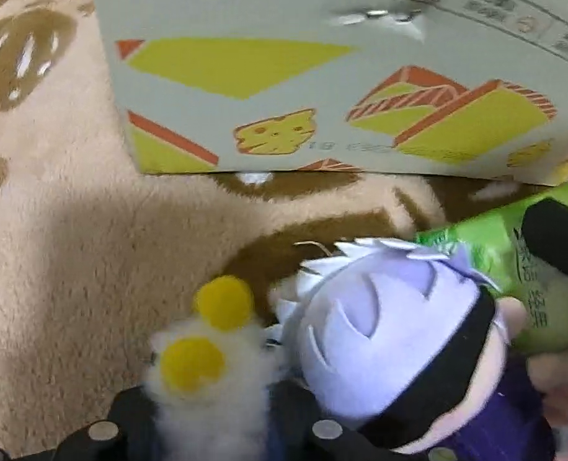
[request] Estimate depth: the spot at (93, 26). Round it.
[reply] 0.19 metres
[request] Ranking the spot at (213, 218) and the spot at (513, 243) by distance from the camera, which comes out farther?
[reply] the spot at (213, 218)
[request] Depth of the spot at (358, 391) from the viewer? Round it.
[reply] 0.09 metres
